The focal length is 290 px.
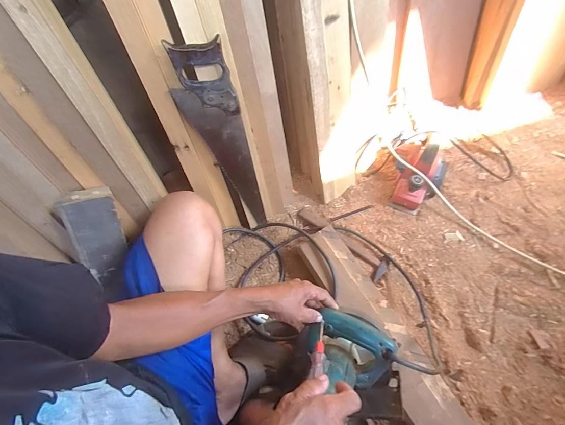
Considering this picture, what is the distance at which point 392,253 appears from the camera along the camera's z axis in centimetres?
79.1

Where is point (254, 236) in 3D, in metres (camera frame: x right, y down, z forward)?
(-0.079, 0.067, 0.813)

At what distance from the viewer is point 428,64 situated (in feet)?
3.27

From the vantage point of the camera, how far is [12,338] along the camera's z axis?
0.773 feet

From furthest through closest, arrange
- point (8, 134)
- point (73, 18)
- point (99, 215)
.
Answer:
point (73, 18), point (99, 215), point (8, 134)

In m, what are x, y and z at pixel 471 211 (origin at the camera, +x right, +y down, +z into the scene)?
(0.550, -0.002, 0.836)

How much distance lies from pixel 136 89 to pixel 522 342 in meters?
1.12

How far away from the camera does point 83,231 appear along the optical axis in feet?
1.70

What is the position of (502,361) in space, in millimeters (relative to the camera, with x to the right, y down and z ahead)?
(512, 347, 669)

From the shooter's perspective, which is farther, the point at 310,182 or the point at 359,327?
the point at 310,182

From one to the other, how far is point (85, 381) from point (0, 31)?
16.35 inches

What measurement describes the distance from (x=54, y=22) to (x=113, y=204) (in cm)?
27.7

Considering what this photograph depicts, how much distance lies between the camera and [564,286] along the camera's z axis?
0.73 meters

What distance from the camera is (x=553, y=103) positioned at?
1023 millimetres

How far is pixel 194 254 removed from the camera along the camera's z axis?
20.13 inches

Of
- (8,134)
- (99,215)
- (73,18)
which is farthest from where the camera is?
(73,18)

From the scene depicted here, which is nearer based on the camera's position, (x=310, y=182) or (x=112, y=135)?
(x=112, y=135)

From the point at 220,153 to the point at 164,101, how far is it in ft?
0.50

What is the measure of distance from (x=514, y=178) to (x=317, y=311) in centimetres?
78.1

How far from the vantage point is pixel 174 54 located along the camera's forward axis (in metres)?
0.46

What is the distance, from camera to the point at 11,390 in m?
0.22

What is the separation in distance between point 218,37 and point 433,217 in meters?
0.72

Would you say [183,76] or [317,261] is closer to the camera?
[183,76]
